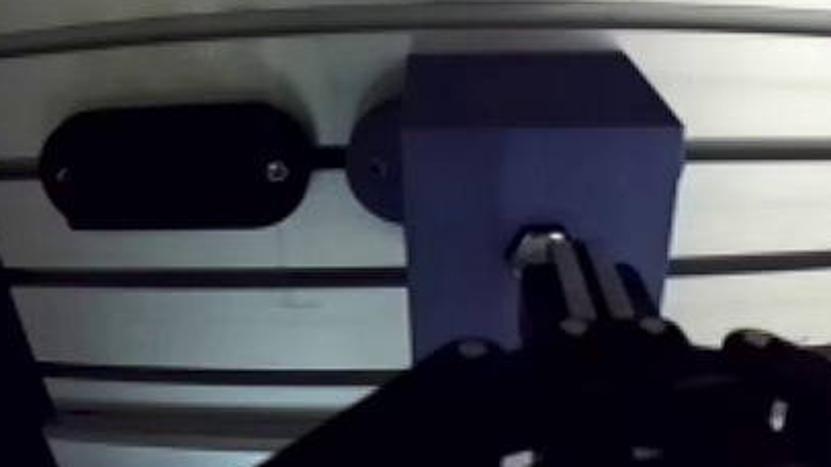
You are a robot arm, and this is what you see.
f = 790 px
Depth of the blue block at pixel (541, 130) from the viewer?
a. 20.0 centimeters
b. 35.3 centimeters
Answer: a
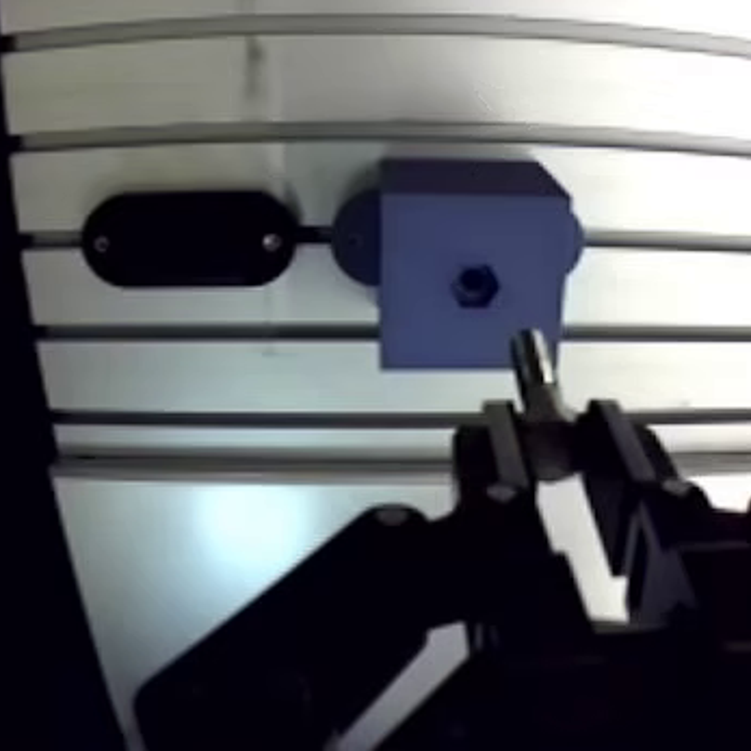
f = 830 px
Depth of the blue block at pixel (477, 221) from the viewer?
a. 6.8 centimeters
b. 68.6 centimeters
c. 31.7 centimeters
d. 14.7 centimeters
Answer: c
